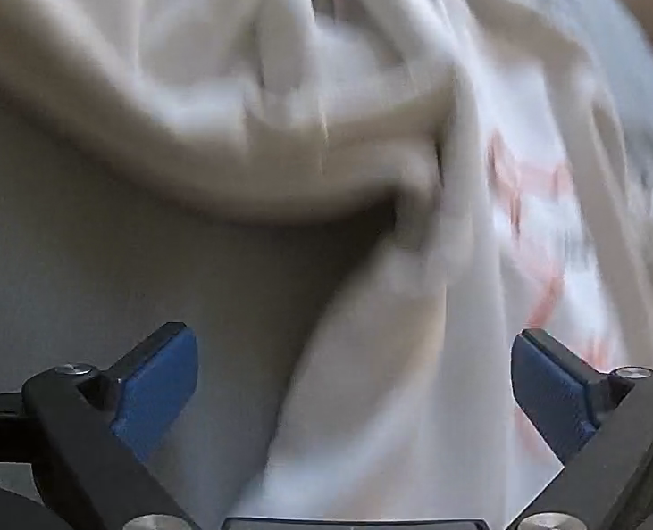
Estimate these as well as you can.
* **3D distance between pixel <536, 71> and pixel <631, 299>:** 172 millimeters.
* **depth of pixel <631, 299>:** 412 millimeters.
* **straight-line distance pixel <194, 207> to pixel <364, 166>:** 52 millimeters.
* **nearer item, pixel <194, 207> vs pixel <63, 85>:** Pixel <63, 85>.
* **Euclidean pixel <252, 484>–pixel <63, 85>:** 116 millimeters.
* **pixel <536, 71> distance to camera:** 442 millimeters.
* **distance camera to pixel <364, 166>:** 201 millimeters.
